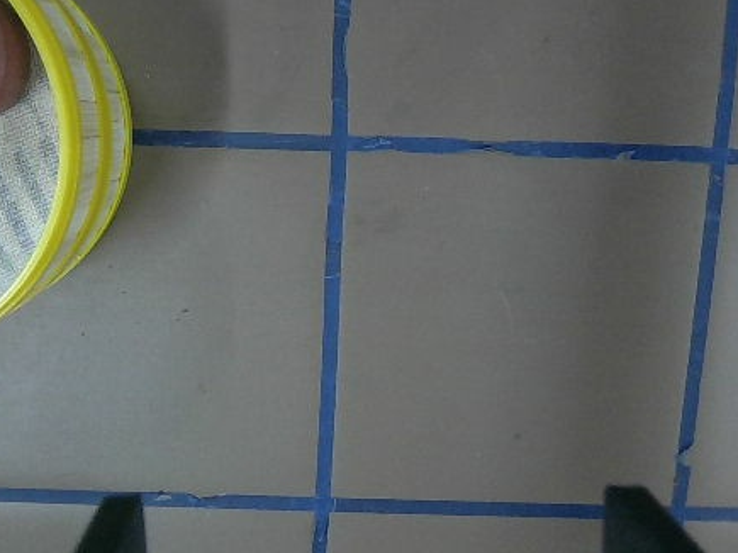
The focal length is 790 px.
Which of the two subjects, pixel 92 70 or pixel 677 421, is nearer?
pixel 92 70

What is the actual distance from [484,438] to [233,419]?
16.4cm

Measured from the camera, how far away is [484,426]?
0.527 m

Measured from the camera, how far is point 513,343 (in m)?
0.517

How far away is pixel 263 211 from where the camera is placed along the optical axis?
0.487 metres

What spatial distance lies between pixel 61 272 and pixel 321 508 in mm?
232

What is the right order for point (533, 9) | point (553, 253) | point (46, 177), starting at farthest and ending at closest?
1. point (553, 253)
2. point (533, 9)
3. point (46, 177)

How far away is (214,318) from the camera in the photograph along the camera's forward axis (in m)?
0.499

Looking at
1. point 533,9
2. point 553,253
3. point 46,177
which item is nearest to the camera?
point 46,177

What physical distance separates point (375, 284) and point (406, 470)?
0.127 m

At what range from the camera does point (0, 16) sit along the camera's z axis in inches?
13.79

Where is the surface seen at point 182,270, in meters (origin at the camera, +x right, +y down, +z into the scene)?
(-0.117, -0.004, 0.491)

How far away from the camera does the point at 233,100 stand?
471mm

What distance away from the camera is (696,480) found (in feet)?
1.790

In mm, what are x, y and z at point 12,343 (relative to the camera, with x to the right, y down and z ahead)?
(-227, 43, 492)

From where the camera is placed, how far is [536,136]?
1.605 feet

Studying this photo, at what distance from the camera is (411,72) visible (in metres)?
0.476

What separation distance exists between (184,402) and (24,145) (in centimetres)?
20.1

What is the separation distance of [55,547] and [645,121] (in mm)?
469

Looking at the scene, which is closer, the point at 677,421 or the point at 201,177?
the point at 201,177

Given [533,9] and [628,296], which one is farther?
[628,296]

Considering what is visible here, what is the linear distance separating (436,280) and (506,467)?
0.134 metres

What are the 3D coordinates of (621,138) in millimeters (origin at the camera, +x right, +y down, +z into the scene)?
(155, -85, 493)
